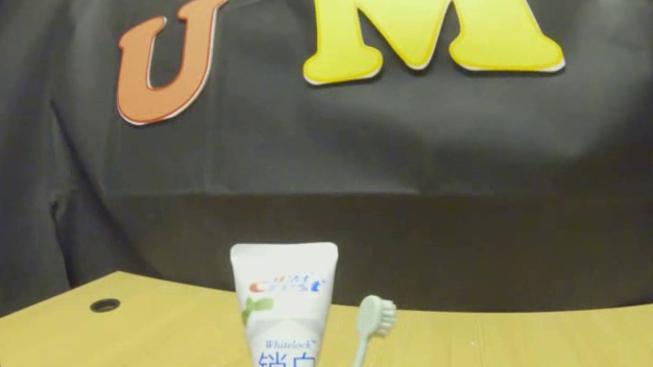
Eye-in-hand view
depth to the toothpaste @ [284, 338]	120 millimeters
farther from camera (the spot at [103, 349] vs the spot at [391, 276])	the spot at [391, 276]
depth at the spot at [186, 203]	568 millimeters
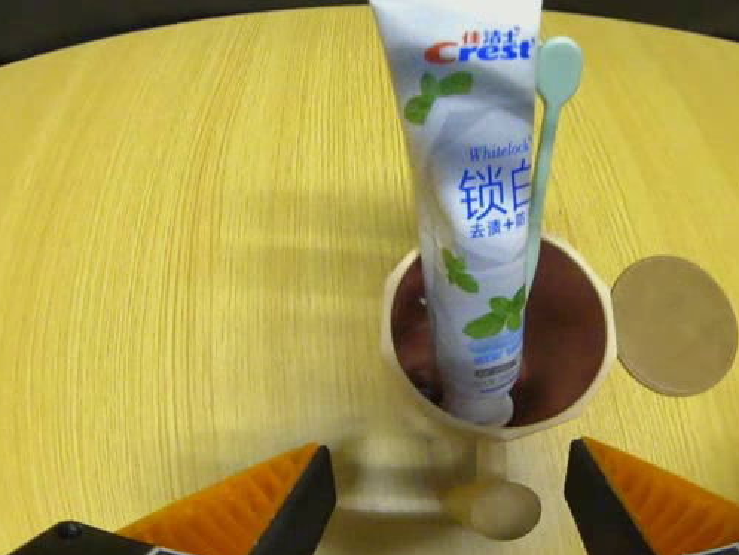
depth to the spot at [269, 441]	238 millimeters
farther from camera (the desktop @ [106, 310] vs the spot at [302, 173])	the spot at [302, 173]
depth at the coaster @ [674, 325]	251 millimeters
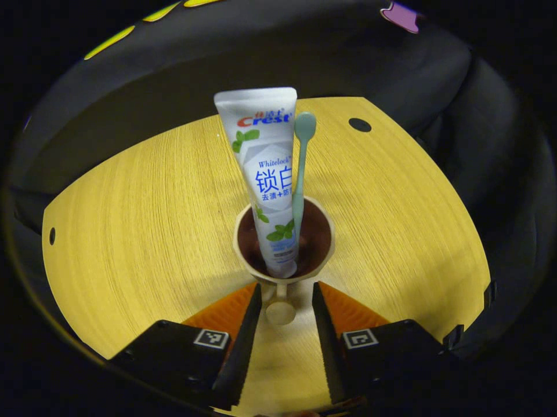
depth to the spot at [355, 223]	297 millimeters
farther from camera (the spot at [409, 178] vs the wooden table @ [141, 220])	the spot at [409, 178]
depth at the spot at [236, 202]	305 millimeters
